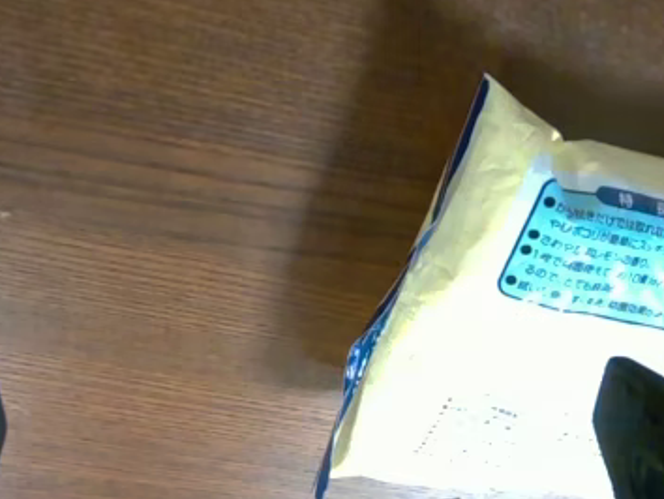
Distance, please: fingertips to the packet @ (x=599, y=252).
A: 10 centimetres
B: 7 centimetres
C: 15 centimetres
D: 23 centimetres
Answer:
A: 10 centimetres
